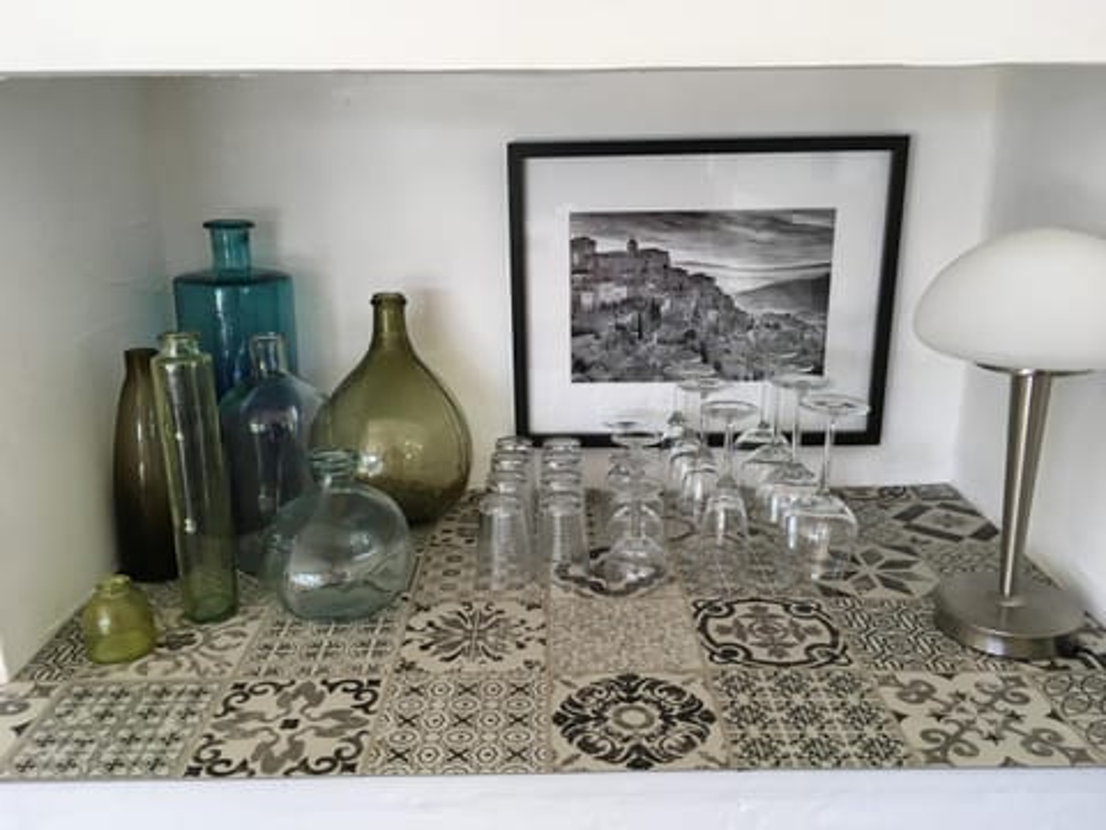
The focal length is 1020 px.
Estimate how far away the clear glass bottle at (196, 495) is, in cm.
102.0
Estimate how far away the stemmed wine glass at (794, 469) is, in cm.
118.8
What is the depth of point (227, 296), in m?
1.199
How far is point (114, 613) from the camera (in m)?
0.977
